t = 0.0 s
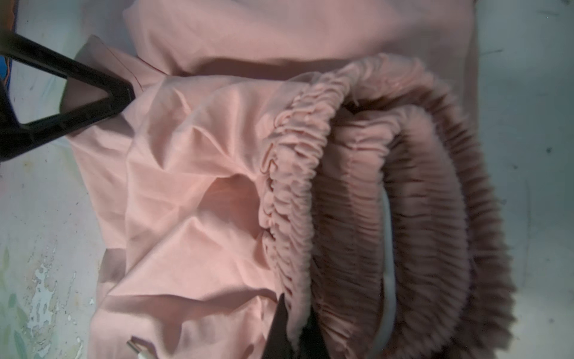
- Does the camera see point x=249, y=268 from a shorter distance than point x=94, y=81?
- yes
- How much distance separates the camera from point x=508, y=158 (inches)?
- 4.0 inches
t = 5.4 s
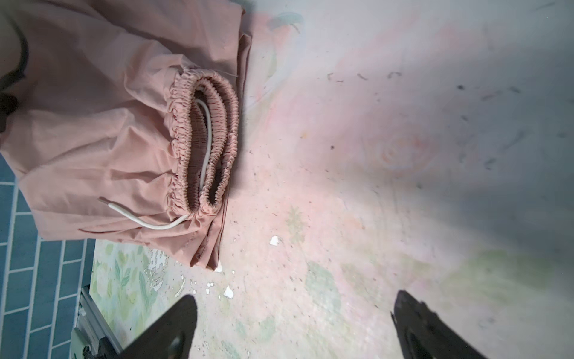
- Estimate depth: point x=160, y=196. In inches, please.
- 8.7 inches
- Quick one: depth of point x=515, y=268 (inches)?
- 4.6 inches
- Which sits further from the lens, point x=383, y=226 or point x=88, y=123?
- point x=88, y=123
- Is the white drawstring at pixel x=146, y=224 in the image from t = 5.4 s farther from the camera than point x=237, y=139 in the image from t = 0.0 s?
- yes
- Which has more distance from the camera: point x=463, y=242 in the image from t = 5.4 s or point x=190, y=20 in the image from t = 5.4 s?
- point x=190, y=20 in the image from t = 5.4 s
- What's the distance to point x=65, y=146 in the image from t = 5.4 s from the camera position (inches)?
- 7.4 inches
